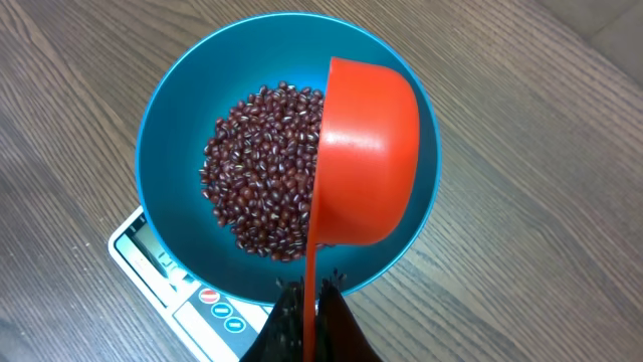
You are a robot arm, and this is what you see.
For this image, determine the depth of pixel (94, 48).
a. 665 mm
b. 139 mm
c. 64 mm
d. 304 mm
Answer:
d
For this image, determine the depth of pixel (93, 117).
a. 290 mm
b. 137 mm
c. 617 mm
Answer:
a
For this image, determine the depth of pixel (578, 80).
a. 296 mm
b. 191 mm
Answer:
a
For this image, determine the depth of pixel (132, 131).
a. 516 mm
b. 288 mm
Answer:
b
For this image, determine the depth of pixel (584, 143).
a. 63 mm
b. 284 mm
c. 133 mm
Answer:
b
